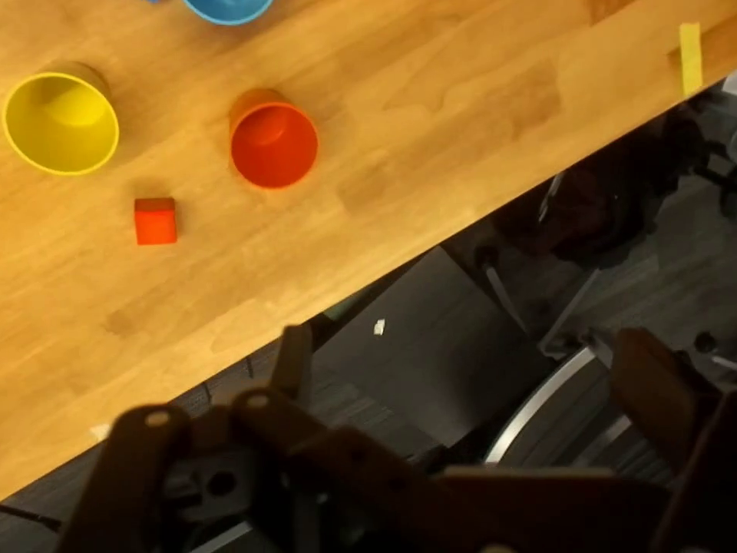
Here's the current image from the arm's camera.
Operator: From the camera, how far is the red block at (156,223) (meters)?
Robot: 0.534 m
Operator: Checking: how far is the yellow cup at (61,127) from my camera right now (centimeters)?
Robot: 48.4 cm
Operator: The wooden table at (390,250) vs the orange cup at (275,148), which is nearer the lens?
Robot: The orange cup
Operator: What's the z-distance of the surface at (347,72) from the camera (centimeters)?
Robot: 54.4 cm
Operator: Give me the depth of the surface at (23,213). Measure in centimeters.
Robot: 52.1 cm
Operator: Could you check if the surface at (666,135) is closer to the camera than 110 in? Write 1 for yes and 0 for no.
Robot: 1
